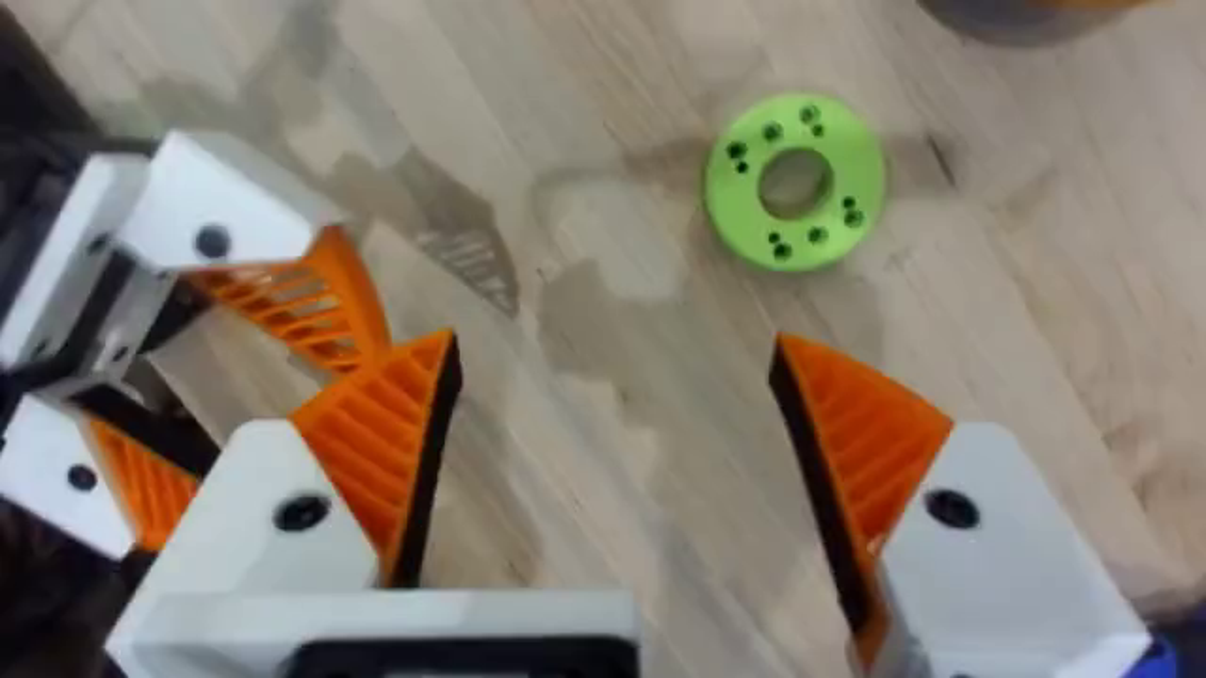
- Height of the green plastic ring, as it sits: 2 cm
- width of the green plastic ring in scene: 9 cm
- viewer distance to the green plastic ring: 36 cm
